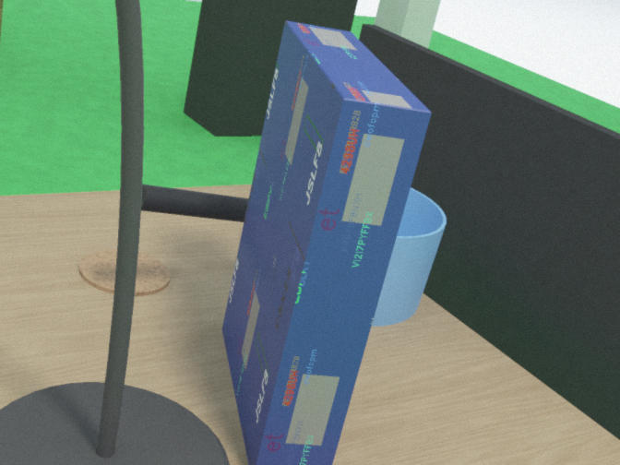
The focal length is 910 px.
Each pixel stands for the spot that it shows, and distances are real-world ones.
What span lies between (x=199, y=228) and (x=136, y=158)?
1.616 feet

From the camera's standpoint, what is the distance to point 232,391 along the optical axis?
2.333 ft

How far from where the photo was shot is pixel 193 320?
797mm

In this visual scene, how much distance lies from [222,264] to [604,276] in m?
0.371

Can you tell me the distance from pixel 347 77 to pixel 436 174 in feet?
1.667

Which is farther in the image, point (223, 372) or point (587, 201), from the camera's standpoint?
point (587, 201)

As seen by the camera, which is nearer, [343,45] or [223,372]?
[343,45]

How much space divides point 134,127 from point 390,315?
1.456 feet

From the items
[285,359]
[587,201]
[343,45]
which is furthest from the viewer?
[587,201]

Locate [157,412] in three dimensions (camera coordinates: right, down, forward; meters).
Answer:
(-0.108, 0.127, 0.635)

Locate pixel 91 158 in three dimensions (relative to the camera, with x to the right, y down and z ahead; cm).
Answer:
(-70.1, -23.9, 288.3)

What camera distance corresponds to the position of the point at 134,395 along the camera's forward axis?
2.123 ft

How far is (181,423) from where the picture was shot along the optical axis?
629 millimetres

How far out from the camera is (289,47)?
2.170 feet

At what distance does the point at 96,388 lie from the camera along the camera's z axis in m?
0.644

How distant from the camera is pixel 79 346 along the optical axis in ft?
2.364

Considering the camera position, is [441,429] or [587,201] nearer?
[441,429]

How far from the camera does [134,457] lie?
1.924ft

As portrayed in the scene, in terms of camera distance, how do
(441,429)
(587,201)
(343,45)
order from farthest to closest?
(587,201) > (441,429) > (343,45)

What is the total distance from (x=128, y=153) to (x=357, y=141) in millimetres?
131

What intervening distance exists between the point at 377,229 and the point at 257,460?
183 mm

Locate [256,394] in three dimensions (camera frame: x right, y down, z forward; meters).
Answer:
(-0.038, 0.114, 0.635)

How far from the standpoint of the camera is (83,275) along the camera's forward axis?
0.819 metres
